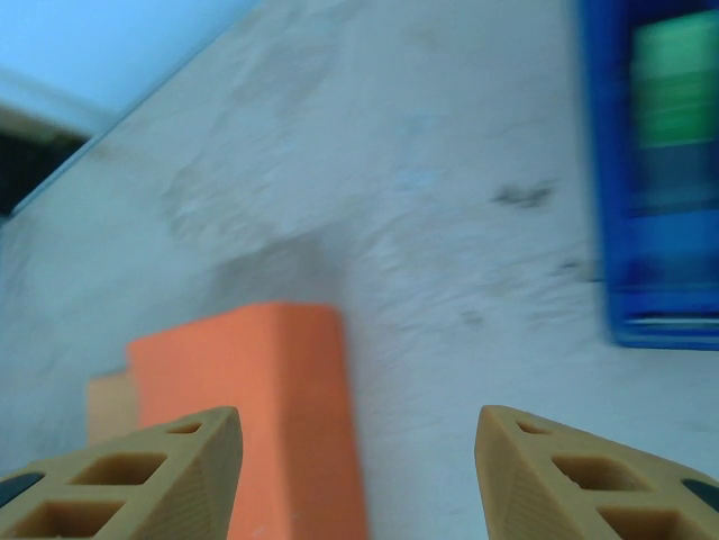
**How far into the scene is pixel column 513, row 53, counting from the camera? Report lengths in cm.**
Approx. 26 cm

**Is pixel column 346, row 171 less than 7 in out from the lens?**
No

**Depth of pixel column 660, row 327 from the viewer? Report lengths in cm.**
Approx. 15 cm

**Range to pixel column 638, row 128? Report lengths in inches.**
Approx. 6 in

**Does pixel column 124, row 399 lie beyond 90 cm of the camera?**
No

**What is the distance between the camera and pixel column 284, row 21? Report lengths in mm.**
Approx. 380 mm

